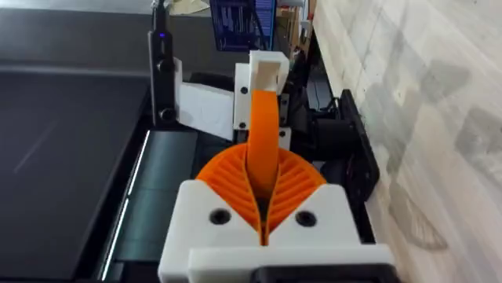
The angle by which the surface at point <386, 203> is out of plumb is 90 degrees.
